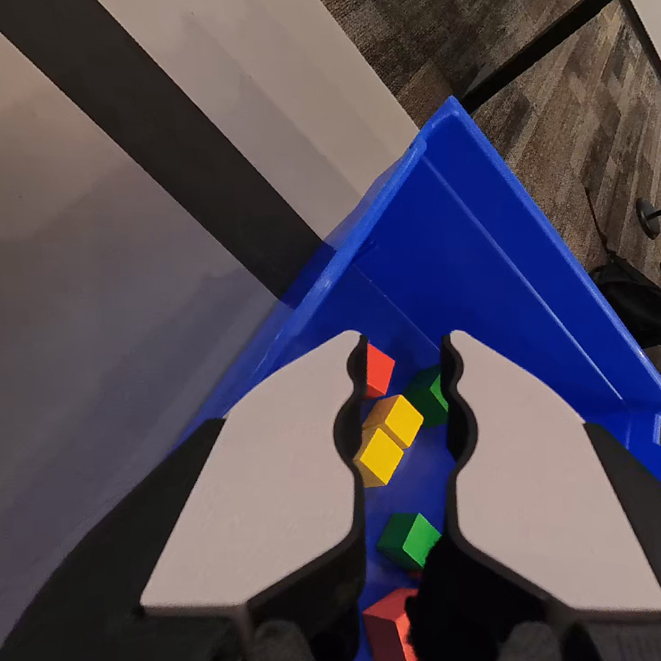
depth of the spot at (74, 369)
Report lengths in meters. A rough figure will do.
0.20 meters

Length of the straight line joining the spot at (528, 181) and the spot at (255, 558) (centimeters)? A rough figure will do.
214 centimeters

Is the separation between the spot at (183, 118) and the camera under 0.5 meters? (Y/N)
Y

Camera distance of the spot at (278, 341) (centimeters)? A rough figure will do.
13 centimeters

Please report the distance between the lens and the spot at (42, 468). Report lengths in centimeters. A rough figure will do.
18 centimeters

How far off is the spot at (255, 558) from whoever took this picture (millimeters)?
69 millimeters

